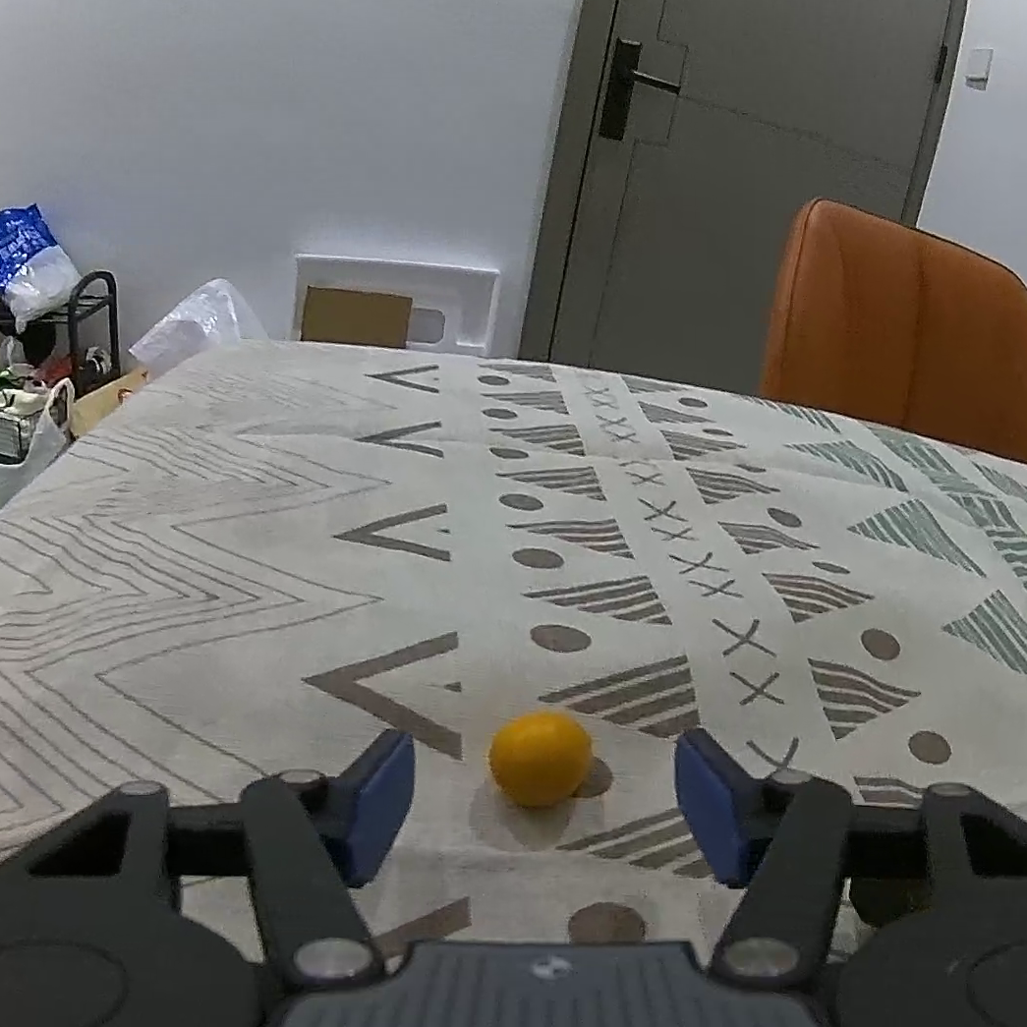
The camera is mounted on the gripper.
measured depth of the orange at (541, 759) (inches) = 6.9
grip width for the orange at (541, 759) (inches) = 1.1
